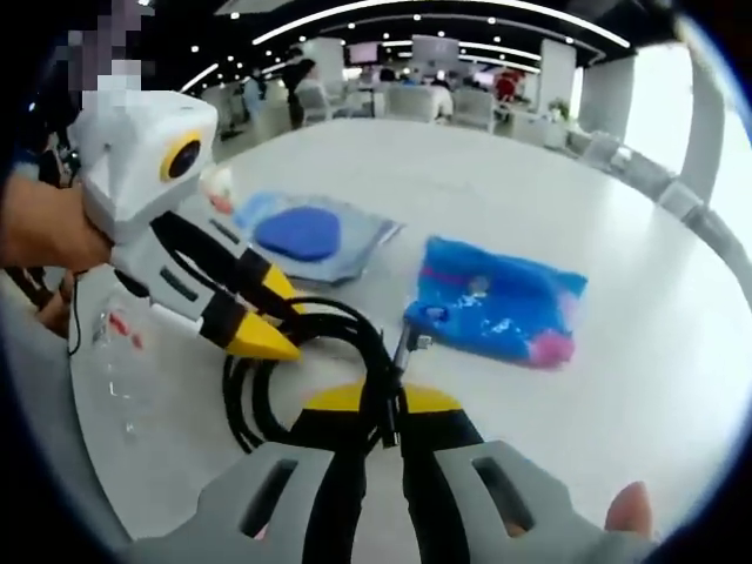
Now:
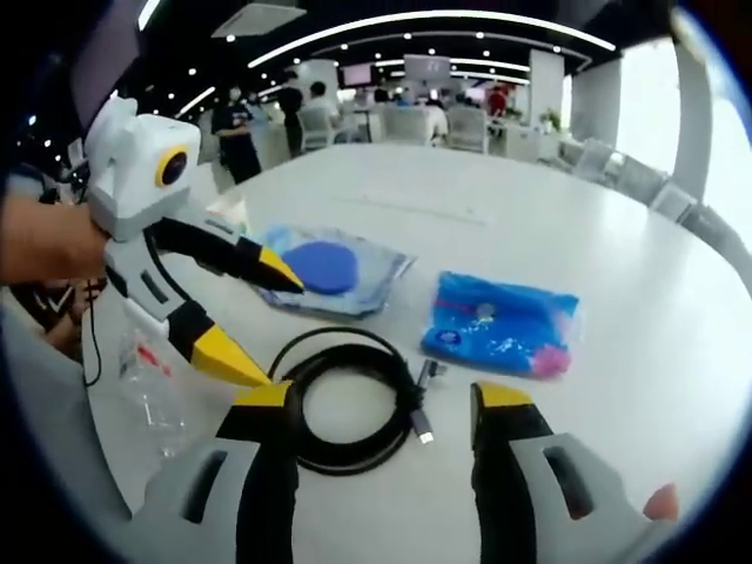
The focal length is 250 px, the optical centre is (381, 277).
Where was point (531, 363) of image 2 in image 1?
[529, 349]
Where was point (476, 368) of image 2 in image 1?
[466, 350]
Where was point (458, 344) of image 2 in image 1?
[446, 321]
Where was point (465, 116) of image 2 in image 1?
[472, 99]
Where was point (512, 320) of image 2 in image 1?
[510, 298]
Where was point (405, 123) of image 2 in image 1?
[410, 102]
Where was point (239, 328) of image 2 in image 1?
hidden
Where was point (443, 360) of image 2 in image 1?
[428, 336]
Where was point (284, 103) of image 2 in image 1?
[288, 81]
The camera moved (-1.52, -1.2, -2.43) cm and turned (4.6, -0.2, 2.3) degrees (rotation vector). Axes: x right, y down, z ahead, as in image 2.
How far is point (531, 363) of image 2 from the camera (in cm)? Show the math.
In image 1: (529, 349)
Lens distortion: too large to triangulate
Depth by eye ≈ 16.7 cm
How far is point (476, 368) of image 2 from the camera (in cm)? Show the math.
In image 1: (466, 350)
Lens distortion: too large to triangulate
Depth by eye ≈ 18.1 cm
